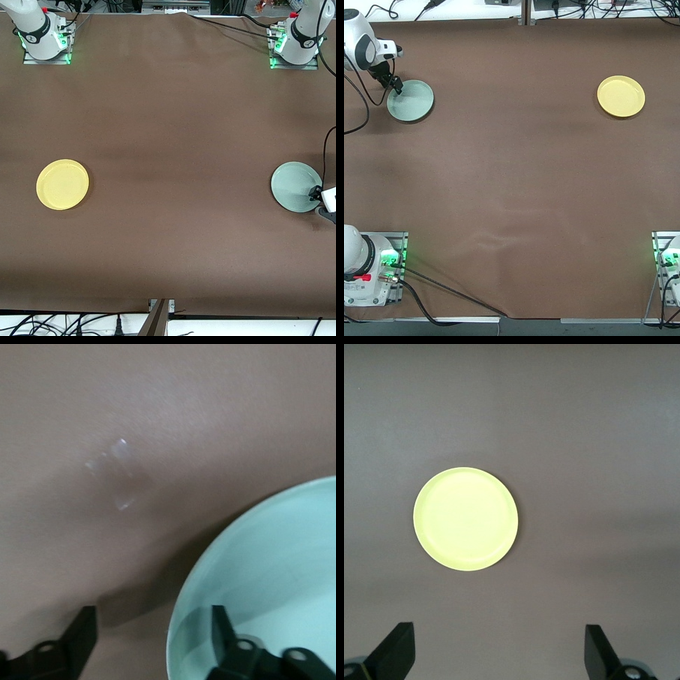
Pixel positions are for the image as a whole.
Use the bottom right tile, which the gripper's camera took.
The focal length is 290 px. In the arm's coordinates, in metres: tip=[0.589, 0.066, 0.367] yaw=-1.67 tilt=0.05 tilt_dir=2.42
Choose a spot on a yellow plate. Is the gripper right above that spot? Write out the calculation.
Yellow plate: at (466, 519)
Spot straight below the gripper: (520, 525)
Error right in the picture ≈ -0.098 m
Error up in the picture ≈ 0.013 m
Picture right, in the arm's axes = (cos(yaw), sin(yaw)) = (cos(-1.67), sin(-1.67)) = (-0.099, -0.995)
Picture up, in the arm's axes = (-sin(yaw), cos(yaw)) = (0.995, -0.099)
Move = error right · picture right + error up · picture up = -0.098 · (-0.099, -0.995) + 0.013 · (0.995, -0.099) = (0.023, 0.096) m
Goal = tip + move = (0.589, 0.066) + (0.023, 0.096) = (0.612, 0.162) m
Length of the move = √(0.023² + 0.096²) = 0.099 m
Lined up (within 0.02 m)? 0.099 ≥ 0.02, so no
